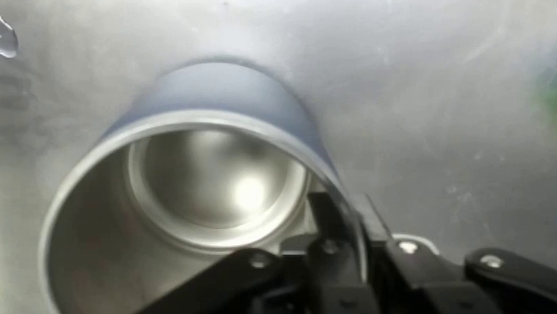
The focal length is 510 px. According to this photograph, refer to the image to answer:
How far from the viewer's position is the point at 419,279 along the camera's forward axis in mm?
113

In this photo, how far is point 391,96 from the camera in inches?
8.87

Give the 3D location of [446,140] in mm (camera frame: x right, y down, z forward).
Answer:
(75, -7, 231)

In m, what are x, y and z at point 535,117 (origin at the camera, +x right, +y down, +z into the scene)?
(0.111, -0.017, 0.227)

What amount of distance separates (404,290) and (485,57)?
0.139m

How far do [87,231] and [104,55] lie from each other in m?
0.087

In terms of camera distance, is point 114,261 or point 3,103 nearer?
point 114,261

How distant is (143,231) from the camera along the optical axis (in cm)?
20.4

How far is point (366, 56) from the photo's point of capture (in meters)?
0.220

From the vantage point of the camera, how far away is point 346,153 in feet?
0.769

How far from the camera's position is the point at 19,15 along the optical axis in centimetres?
21.4

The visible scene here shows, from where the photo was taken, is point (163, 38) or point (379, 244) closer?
point (379, 244)

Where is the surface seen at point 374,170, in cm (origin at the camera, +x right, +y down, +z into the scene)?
(4.4, 0.6, 23.7)

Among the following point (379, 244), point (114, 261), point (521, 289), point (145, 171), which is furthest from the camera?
point (145, 171)

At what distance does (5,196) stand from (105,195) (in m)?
0.089

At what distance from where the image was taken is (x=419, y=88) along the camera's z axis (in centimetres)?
22.4

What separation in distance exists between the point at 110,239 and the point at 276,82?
0.095 metres

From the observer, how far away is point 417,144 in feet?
0.762

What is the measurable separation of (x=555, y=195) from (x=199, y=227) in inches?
6.42

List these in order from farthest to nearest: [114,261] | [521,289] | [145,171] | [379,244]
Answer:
[145,171] → [114,261] → [379,244] → [521,289]

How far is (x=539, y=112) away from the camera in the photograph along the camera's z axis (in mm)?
226

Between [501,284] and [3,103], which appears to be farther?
[3,103]

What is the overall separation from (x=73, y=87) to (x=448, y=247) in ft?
0.630
